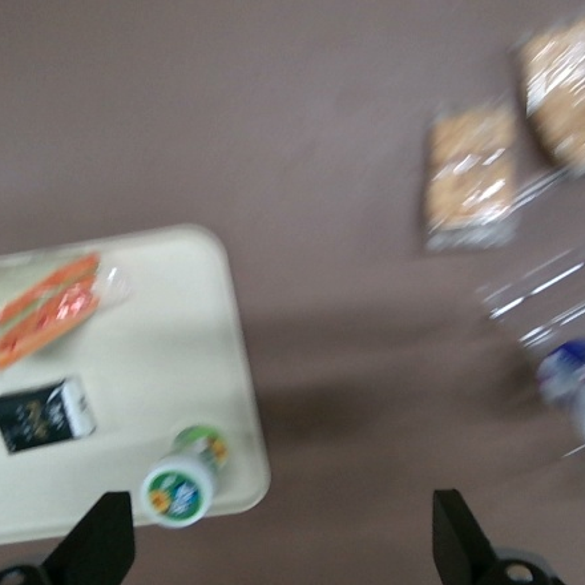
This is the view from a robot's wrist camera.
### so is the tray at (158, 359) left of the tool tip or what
Yes.

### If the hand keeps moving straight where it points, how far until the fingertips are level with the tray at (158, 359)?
Approx. 303 millimetres.

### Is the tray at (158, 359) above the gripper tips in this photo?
Yes.

